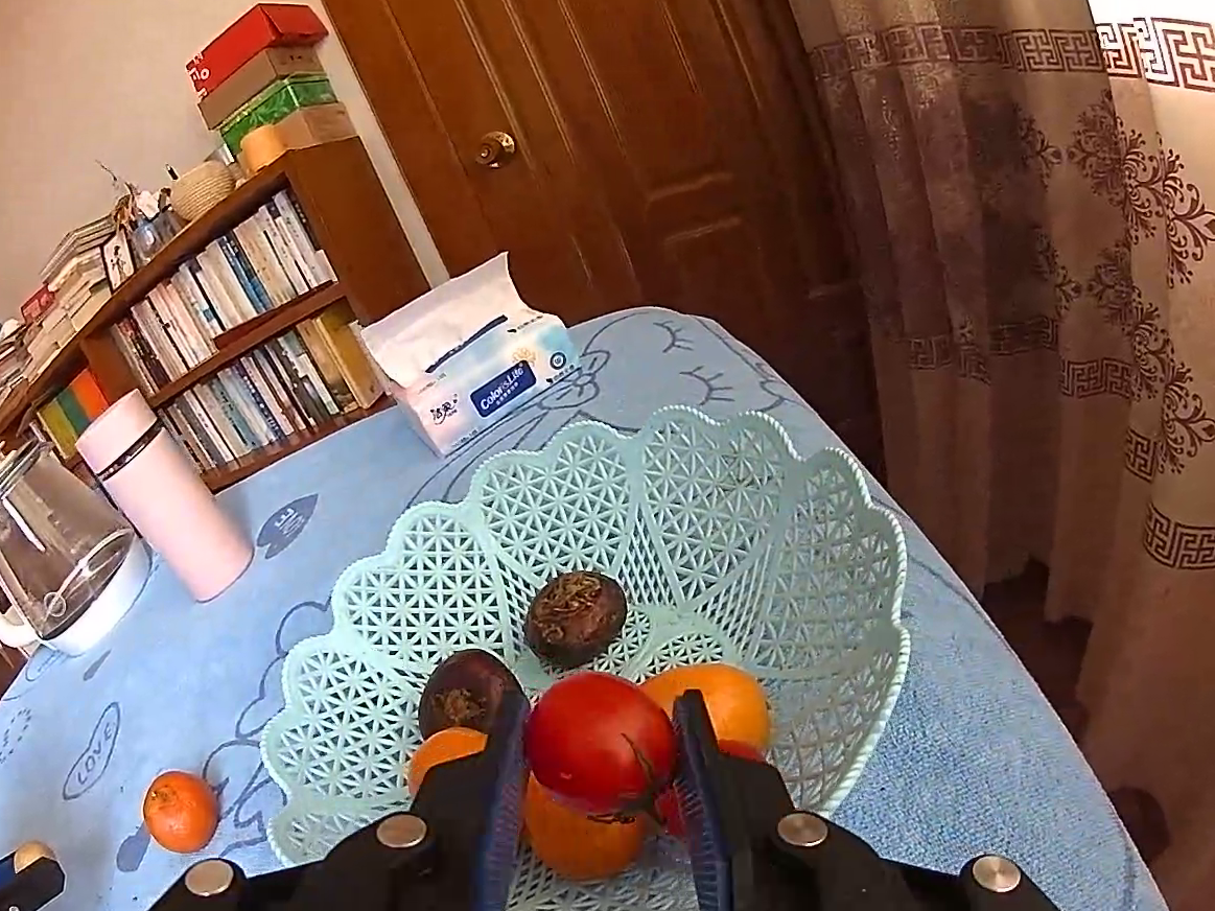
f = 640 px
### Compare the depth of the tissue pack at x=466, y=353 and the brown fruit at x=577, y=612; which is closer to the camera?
The brown fruit.

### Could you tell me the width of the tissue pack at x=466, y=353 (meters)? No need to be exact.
0.12 m.

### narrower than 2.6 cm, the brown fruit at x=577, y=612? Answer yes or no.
No.

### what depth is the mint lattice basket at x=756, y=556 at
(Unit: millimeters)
230 mm.

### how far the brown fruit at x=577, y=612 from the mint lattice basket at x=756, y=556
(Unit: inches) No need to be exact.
3 in.

